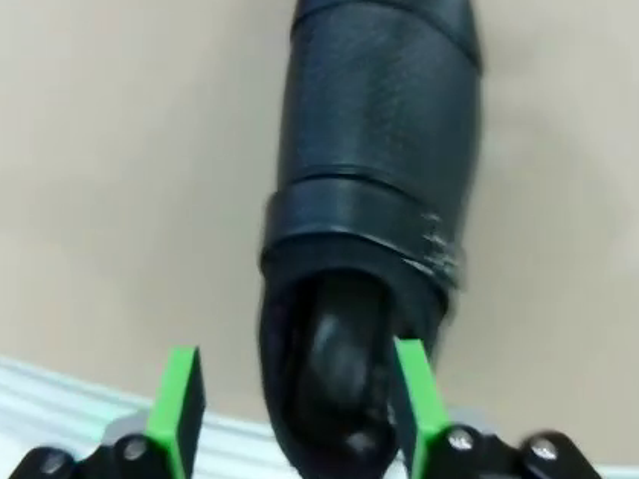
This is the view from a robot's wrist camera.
* **distance camera to point (340, 278) (m):** 0.192
* **the black dress shoe @ (377, 130) depth from viewpoint (m):** 0.203
* **depth to point (270, 214) (m):** 0.205
